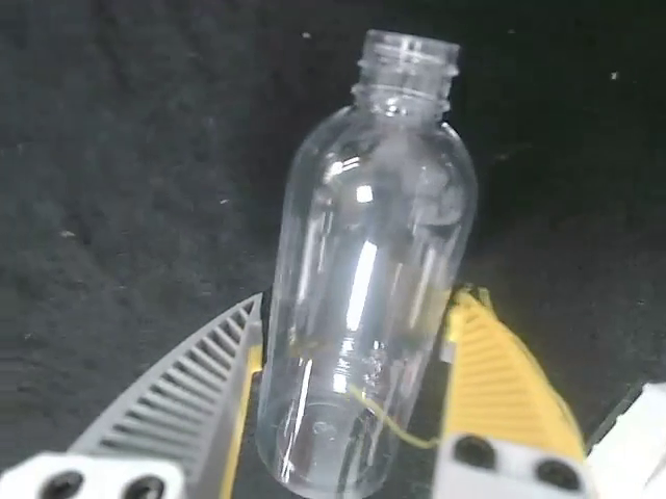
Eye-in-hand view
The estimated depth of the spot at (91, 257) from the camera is 14 centimetres.
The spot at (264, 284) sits 15 centimetres from the camera.
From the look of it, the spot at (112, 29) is 12 centimetres from the camera.
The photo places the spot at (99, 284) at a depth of 15 centimetres.
